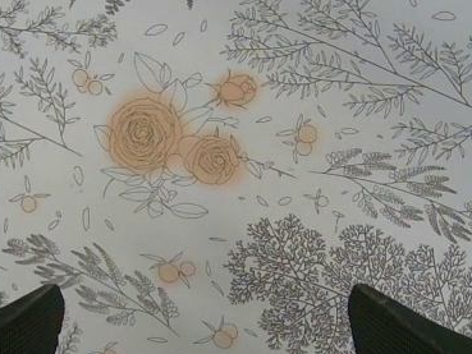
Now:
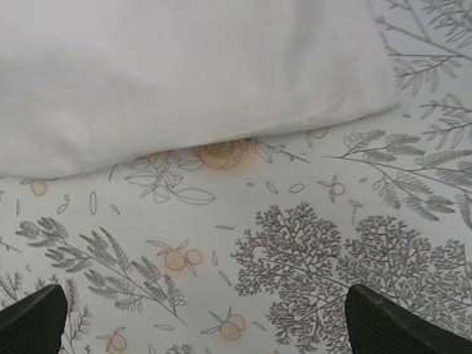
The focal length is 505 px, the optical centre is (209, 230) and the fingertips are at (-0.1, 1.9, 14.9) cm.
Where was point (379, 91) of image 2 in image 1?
[355, 115]
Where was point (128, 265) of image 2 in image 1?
[121, 279]
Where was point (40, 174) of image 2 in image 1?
[31, 191]
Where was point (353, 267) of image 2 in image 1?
[337, 273]
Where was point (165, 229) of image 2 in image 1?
[159, 243]
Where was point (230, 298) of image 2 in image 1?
[223, 307]
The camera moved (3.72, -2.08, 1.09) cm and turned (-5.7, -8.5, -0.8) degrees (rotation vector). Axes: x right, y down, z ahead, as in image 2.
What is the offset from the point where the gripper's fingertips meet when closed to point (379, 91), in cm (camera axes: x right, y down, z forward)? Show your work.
Same point in image 1: (355, 115)
Lens distortion: small
Without the rotation = (355, 115) rotated by (5.7, 8.5, 0.8) degrees = (448, 55)
Shift in x = 448 - 379 = 69 px
Pixels from centre = 448 - 209 = 239 px
Depth = (focal length · move right - pixels from centre · move ahead) / shift = (505 · 3.72 - 239 · 1.09) / 69 = (1878.6 - 260.51) / 69 = 1618.09 / 69 = 23.5 cm
Right of the camera = (x - centre x) · depth / focal length = (379 - 209) · 23.5 / 505 = 7.9 cm
Down from the camera = (y - centre y) · depth / focal length = (91 - 230) · 23.5 / 505 = -6.5 cm
From the fingertips = (right, down, depth) - fingertips = (7.9, -6.5, 23.5) - (-0.1, 1.9, 14.9) = (8.0, -8.4, 8.6) cm
Would the fingertips close on that exact spot? no
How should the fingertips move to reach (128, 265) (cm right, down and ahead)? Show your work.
Same point in image 1: (121, 279)
Lens distortion: small
Without the rotation = (121, 279) rotated by (5.7, 8.5, 0.8) degrees = (197, 227)
Shift in x = 197 - 128 = 69 px
Pixels from centre = 197 - 209 = -12 px
Depth = (focal length · move right - pixels from centre · move ahead) / shift = (505 · 3.72 - (-12) · 1.09) / 69 = (1878.6 - (-13.08)) / 69 = 1891.68 / 69 = 27.4 cm
Right of the camera = (x - centre x) · depth / focal length = (128 - 209) · 27.4 / 505 = -4.4 cm
Down from the camera = (y - centre y) · depth / focal length = (265 - 230) · 27.4 / 505 = 1.9 cm
From the fingertips = (right, down, depth) - fingertips = (-4.4, 1.9, 27.4) - (-0.1, 1.9, 14.9) = (-4.3, 0.0, 12.5) cm
Would the fingertips close on that exact spot? no
